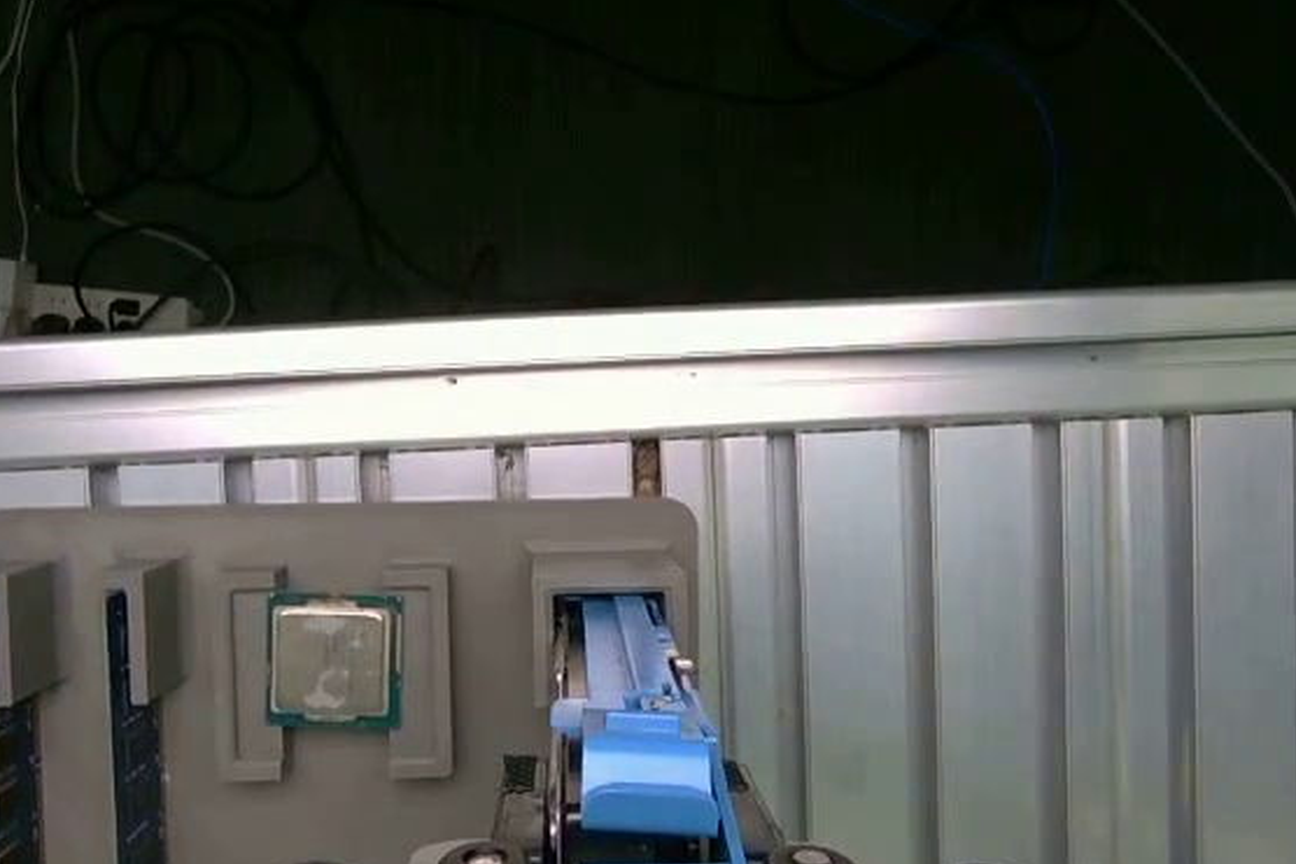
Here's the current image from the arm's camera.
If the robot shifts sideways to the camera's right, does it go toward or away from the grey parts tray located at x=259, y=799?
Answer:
Away from
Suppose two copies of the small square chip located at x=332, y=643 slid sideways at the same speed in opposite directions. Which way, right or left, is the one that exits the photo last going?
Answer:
Right
